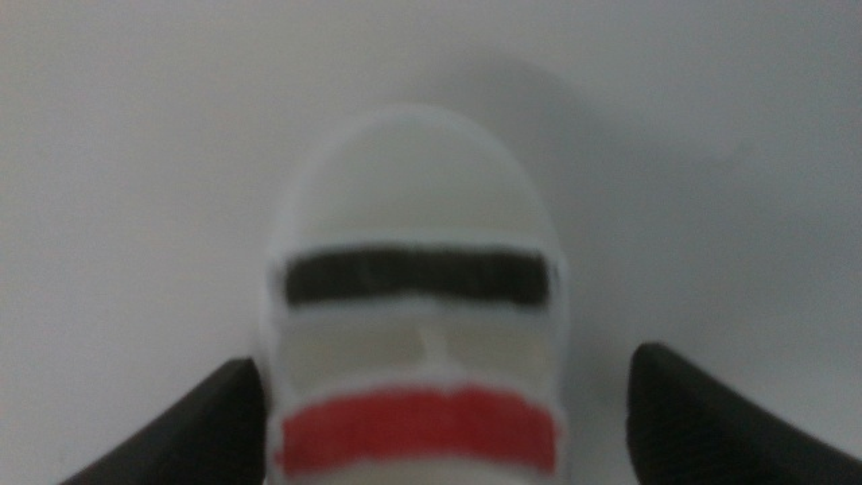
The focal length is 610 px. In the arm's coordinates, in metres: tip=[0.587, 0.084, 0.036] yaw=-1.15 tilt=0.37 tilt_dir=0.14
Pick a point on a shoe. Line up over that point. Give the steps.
Shoe: at (415, 342)
Where the gripper would land: (450, 401)
Gap right in the image ≈ -0.007 m
Gap up in the image ≈ 0.015 m
Image right, in the arm's axes = (cos(yaw), sin(yaw)) = (cos(-1.15), sin(-1.15)) = (0.408, -0.913)
Image up, in the arm's axes = (-sin(yaw), cos(yaw)) = (0.913, 0.408)
Move = gap right × image right + gap up × image up = -0.007 × (0.408, -0.913) + 0.015 × (0.913, 0.408) = (0.011, 0.013) m
New position = tip + move = (0.587, 0.084) + (0.011, 0.013) = (0.598, 0.097) m
Length of the move = √(0.011² + 0.013²) = 0.017 m
Already lined up (within 0.02 m)? 0.017 < 0.02, so yes
